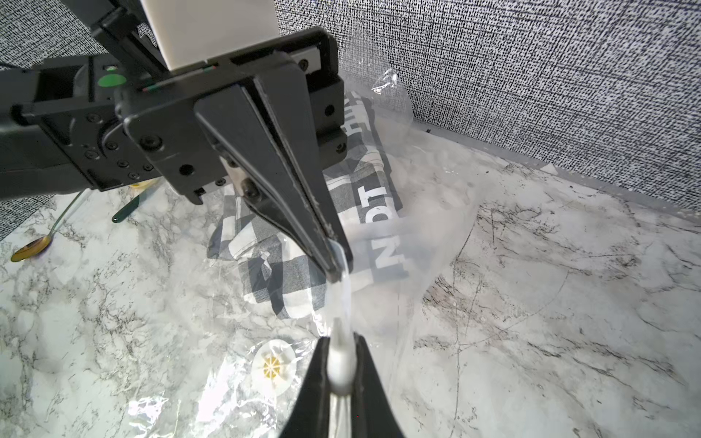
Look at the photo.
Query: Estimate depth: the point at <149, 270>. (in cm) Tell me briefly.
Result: The point at <149, 270> has a depth from the camera of 39.5 cm.
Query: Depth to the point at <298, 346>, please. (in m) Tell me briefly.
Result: From where the picture was taken, the point at <298, 346> is about 0.307 m away.
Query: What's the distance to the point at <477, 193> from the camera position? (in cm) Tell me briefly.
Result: The point at <477, 193> has a depth from the camera of 36.8 cm.
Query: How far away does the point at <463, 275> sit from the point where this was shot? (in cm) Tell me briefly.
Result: The distance from the camera to the point at <463, 275> is 31.7 cm.
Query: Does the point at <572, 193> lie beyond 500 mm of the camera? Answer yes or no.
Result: no
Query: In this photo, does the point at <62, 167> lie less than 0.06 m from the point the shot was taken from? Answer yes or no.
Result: no
